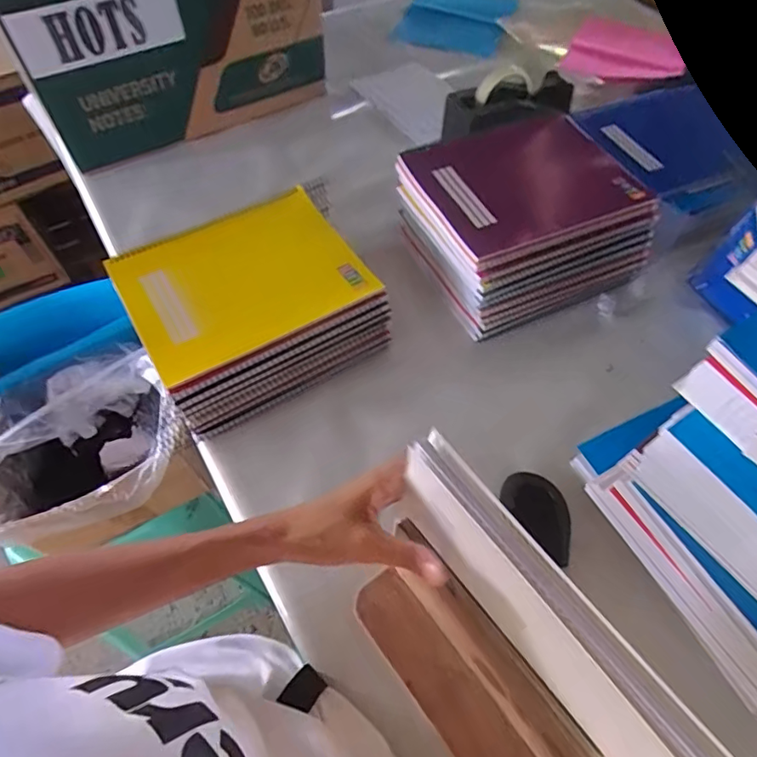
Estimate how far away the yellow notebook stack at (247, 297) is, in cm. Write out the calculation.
Opposite edges: (147, 355), (355, 251)
Actual size ~ 27.5 cm
Size in the image = sqrt((355 - 147)**2 + (355 - 251)**2) = 233 px
Focal length ~ 530 px
Depth = focal length * actual size / size in the image = 530 * 27.5 / 233 = 62.6 cm
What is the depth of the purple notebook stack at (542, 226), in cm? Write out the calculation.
Opposite edges: (432, 276), (652, 190)
Actual size ~ 30.5 cm
Size in the image = sqrt((652 - 432)**2 + (276 - 190)**2) = 236 px
Depth = focal length * actual size / size in the image = 530 * 30.5 / 236 = 68.5 cm
